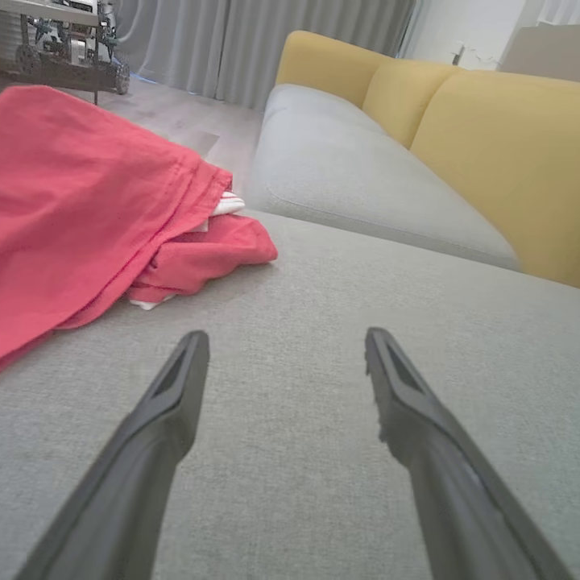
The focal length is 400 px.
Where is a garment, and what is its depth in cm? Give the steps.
Location: (56, 192)
Edge pixels: (7, 89), (99, 315)
Size in pixels = √((99 − 7)² + (315 − 89)²) = 244 px
True size ≈ 15.5 cm
Distance from the camera = focal length × true size ÷ size in pixels = 400 × 15.5 ÷ 244 = 25.4 cm
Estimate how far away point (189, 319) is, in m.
0.29
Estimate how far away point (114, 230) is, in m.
0.28
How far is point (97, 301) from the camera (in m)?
0.27
